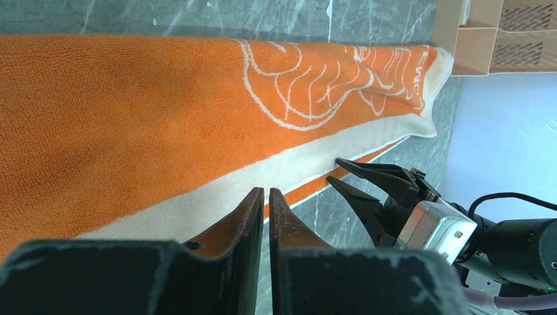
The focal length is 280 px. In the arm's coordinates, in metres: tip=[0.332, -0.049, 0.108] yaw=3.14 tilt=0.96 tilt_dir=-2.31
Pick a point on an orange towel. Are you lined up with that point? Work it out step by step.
Orange towel: pixel (148, 119)
Where the gripper would land if it went straight down: (184, 160)
Error right in the picture: about -0.025 m
Error up in the picture: about 0.032 m
Picture right, in the arm's axes = (cos(yaw), sin(yaw)) = (cos(3.14), sin(3.14)) = (-1.000, 0.002)
Picture up, in the arm's axes = (-sin(yaw), cos(yaw)) = (-0.002, -1.000)
Move = error right * picture right + error up * picture up = -0.025 * (-1.000, 0.002) + 0.032 * (-0.002, -1.000) = (0.025, -0.032) m
Target = tip + move = (0.332, -0.049) + (0.025, -0.032) = (0.357, -0.081) m
Distance to move = sqrt(0.025^2 + (-0.032)^2) = 0.041 m
Lined up (within 0.02 m)? 0.041 >= 0.02, so no
